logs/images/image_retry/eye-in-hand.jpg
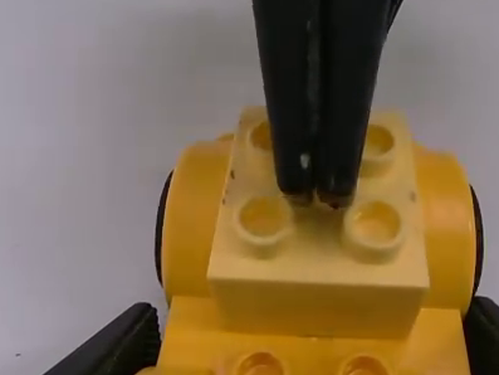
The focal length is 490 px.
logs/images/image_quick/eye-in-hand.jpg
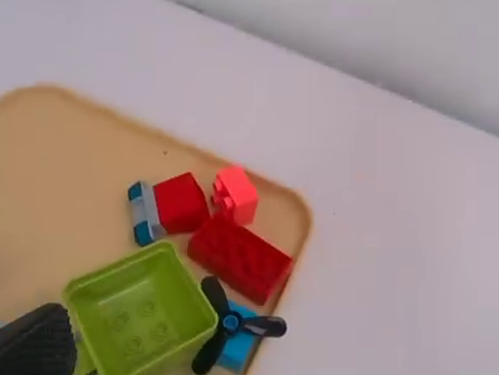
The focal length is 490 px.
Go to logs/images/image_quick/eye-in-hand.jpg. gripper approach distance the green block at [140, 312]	147mm
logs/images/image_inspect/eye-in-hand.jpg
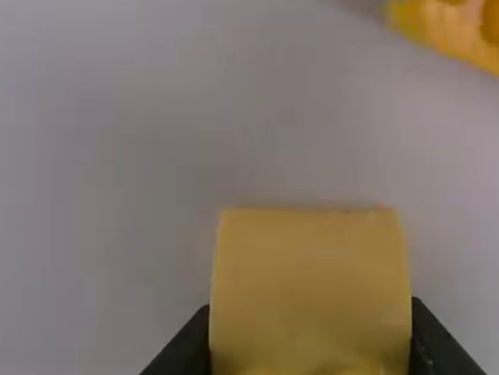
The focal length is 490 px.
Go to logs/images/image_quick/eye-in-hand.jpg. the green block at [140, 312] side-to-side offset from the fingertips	Left by 99mm
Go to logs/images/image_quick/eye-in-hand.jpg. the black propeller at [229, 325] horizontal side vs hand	Left
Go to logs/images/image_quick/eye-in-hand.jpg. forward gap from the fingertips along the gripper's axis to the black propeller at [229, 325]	148mm
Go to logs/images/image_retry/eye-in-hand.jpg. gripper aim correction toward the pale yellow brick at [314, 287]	Right by 1mm, then up by 22mm
